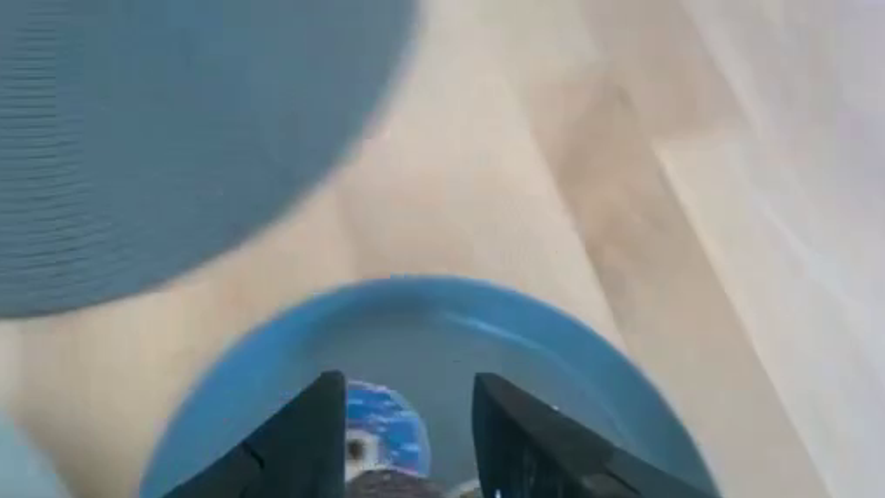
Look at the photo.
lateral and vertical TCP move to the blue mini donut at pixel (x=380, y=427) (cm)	left by 0.5 and down by 4.8
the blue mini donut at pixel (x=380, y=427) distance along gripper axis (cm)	7.1
